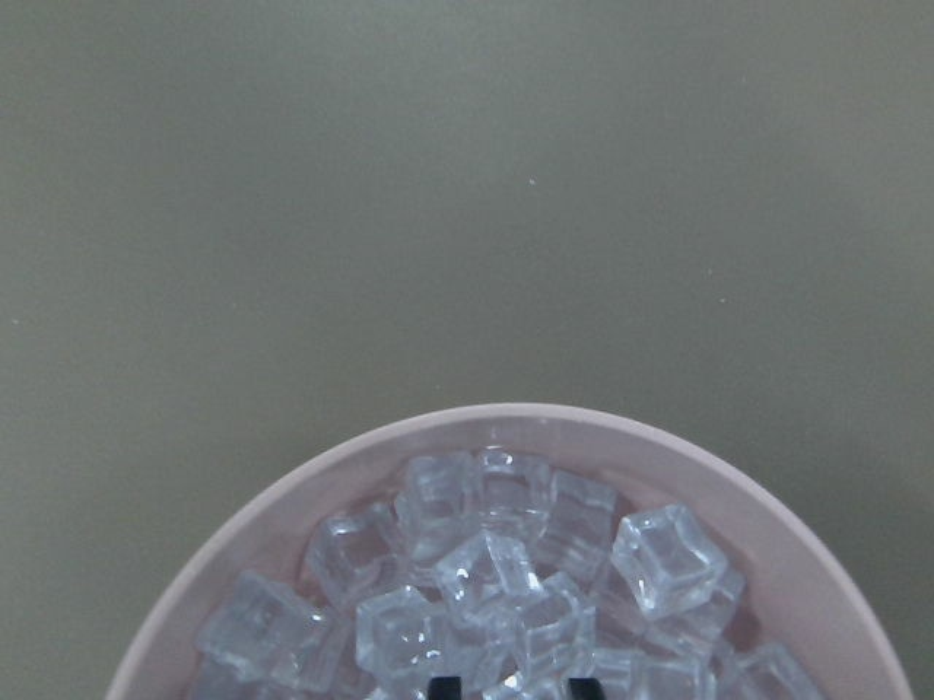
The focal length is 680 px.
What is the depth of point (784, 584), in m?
0.185
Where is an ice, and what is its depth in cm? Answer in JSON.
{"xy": [669, 562], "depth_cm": 18.6}
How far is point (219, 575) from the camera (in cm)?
16.7
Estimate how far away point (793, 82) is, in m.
0.305
